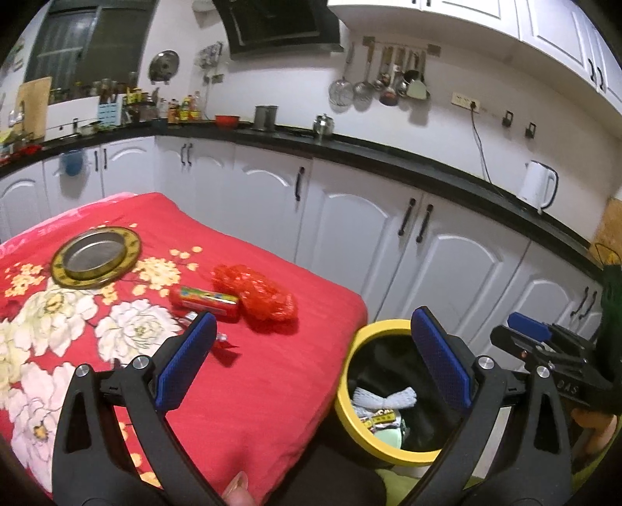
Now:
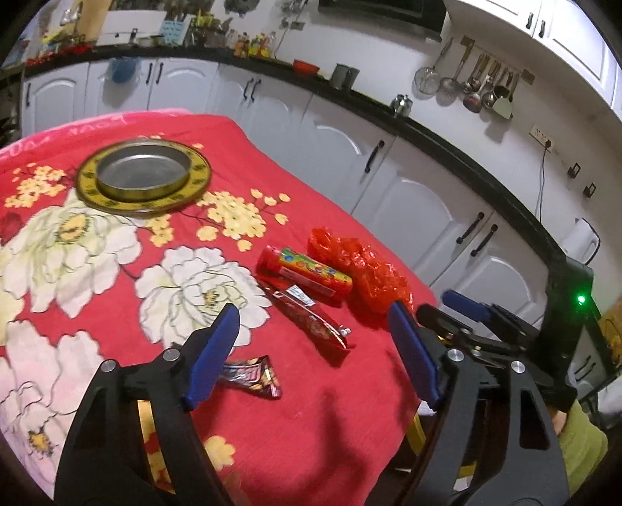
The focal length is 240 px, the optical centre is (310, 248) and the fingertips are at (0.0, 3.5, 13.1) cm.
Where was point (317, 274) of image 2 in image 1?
[207, 300]
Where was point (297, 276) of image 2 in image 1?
[194, 305]
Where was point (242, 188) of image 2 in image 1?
[164, 250]
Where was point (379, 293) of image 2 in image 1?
[250, 303]
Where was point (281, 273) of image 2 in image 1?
[184, 305]
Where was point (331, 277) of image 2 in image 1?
[218, 300]
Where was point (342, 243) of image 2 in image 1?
[226, 272]
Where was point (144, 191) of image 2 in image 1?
[95, 269]
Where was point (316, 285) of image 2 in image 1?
[210, 308]
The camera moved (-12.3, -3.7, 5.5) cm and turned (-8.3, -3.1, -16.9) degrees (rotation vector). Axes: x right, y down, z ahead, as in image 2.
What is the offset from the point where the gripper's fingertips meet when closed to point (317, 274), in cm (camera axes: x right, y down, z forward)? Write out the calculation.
Match in image 1: (207, 300)
Lens distortion: too large to triangulate
Depth by eye ≈ 21.9 cm
Right of the camera = (x − centre x) × depth / focal length = (317 − 310) × 21.9 / 240 = 0.6 cm
Down from the camera = (y − centre y) × depth / focal length = (274 − 248) × 21.9 / 240 = 2.4 cm
Offset = (right, down, depth) − fingertips = (0.6, 2.4, 21.9) − (0.0, 3.5, 13.1) = (0.6, -1.1, 8.8) cm
Would closing now pinch that exact spot? no
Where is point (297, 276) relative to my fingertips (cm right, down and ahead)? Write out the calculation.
Match in image 1: (194, 305)
Lens distortion: too large to triangulate
Depth by eye ≈ 21.8 cm
Right of the camera = (x − centre x) × depth / focal length = (297 − 310) × 21.8 / 240 = -1.2 cm
Down from the camera = (y − centre y) × depth / focal length = (276 − 248) × 21.8 / 240 = 2.5 cm
Offset = (right, down, depth) − fingertips = (-1.2, 2.5, 21.8) − (0.0, 3.5, 13.1) = (-1.2, -1.0, 8.7) cm
Would closing now pinch that exact spot? no
